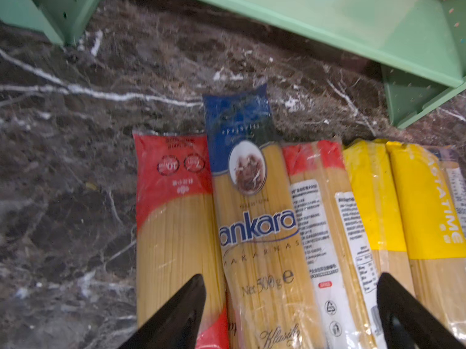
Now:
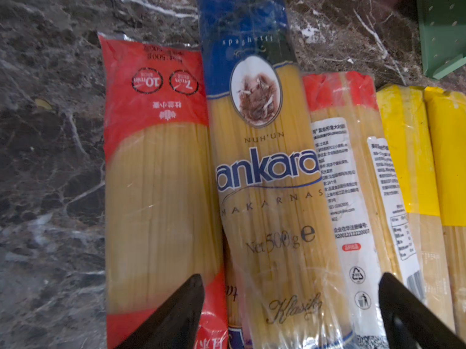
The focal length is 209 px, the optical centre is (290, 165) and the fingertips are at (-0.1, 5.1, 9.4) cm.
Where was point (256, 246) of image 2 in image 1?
[249, 289]
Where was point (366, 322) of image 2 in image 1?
[339, 347]
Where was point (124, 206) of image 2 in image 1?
[151, 263]
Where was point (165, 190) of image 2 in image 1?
[182, 248]
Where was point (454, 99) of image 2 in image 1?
[410, 151]
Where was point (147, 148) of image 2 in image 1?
[168, 217]
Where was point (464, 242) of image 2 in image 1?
[427, 273]
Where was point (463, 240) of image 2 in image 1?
[426, 271]
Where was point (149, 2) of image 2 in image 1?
[167, 98]
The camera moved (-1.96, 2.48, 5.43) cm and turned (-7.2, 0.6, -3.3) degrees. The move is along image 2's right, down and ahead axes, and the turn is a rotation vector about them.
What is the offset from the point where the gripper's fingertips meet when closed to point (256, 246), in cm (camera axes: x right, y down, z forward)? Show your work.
Same point in image 1: (249, 289)
Lens distortion: small, but non-square pixels can throw off triangulation
Estimated depth: about 13.0 cm
Right of the camera: about -2.1 cm
Down from the camera: about 4.7 cm
Offset = (right, down, depth) - fingertips = (-2.1, 4.7, 13.0) - (-0.1, 5.1, 9.4) = (-2.0, -0.4, 3.6) cm
Would closing now pinch that exact spot? no
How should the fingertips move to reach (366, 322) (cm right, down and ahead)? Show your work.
Same point in image 1: (339, 347)
Lens distortion: small
Without the rotation = (339, 347) rotated by (7.2, -0.6, 3.3) degrees = (323, 307)
Shift in x = 323 - 366 = -43 px
Pixels from centre = 323 - 290 = 33 px
Depth = (focal length * move right - pixels from centre * move ahead) / shift = (209 * (-1.96) - 33 * 5.43) / (-43) = (-409.64 - 179.19) / (-43) = -588.83 / (-43) = 13.7 cm
Right of the camera: about 5.1 cm
Down from the camera: about 9.7 cm
Offset = (right, down, depth) - fingertips = (5.1, 9.7, 13.7) - (-0.1, 5.1, 9.4) = (5.2, 4.6, 4.3) cm
Would closing now pinch that exact spot? no
